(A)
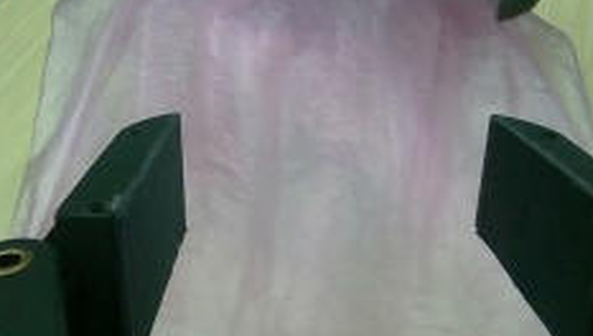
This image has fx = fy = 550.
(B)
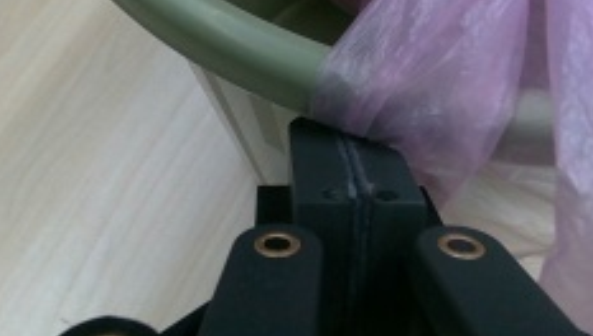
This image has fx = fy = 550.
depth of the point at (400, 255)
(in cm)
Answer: 8 cm
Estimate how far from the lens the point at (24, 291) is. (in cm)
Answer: 27 cm
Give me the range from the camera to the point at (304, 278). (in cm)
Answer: 7 cm
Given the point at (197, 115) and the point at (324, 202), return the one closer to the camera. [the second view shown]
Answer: the point at (324, 202)
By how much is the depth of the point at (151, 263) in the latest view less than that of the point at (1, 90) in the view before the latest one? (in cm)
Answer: 17 cm
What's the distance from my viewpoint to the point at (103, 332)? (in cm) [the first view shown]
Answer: 7 cm
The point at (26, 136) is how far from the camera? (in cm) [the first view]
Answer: 42 cm
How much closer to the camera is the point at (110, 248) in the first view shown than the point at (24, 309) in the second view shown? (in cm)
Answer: 20 cm
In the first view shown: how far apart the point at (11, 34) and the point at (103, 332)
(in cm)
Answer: 49 cm
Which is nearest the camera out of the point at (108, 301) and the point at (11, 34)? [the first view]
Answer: the point at (108, 301)
